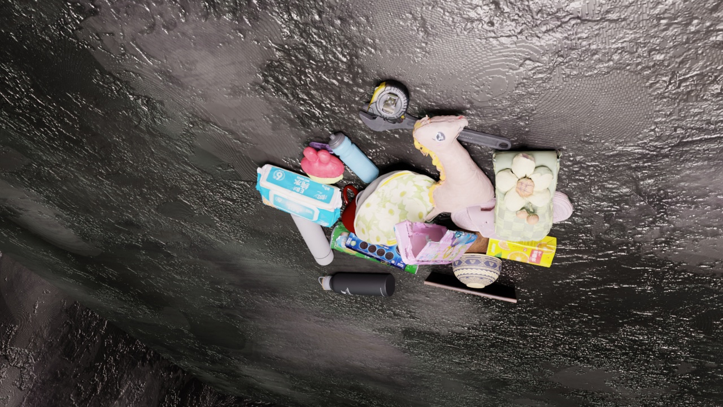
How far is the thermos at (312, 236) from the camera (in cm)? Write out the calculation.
Opposite edges: (299, 216), (325, 265)
Actual size across the line of sight ≈ 14.0 cm
Size in the image = sqrt((325 - 299)^2 + (265 - 216)^2) = 55 px
Focal length ≈ 520 px
Depth = focal length * actual size / size in the image = 520 * 14.0 / 55 = 132.4 cm
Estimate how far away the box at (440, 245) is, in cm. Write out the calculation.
Opposite edges: (395, 237), (477, 237)
Actual size across the line of sight ≈ 16.5 cm
Size in the image = 477 - 395 = 82 px
Depth = focal length * actual size / size in the image = 520 * 16.5 / 82 = 104.6 cm
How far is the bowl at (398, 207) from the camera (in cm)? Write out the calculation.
Opposite edges: (356, 207), (433, 207)
Actual size across the line of sight ≈ 15.7 cm
Size in the image = 433 - 356 = 77 px
Depth = focal length * actual size / size in the image = 520 * 15.7 / 77 = 106.0 cm
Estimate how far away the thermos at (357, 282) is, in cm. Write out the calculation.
Opposite edges: (319, 283), (395, 285)
Actual size across the line of sight ≈ 21.3 cm
Size in the image = sqrt((395 - 319)^2 + (285 - 283)^2) = 76 px
Depth = focal length * actual size / size in the image = 520 * 21.3 / 76 = 145.7 cm
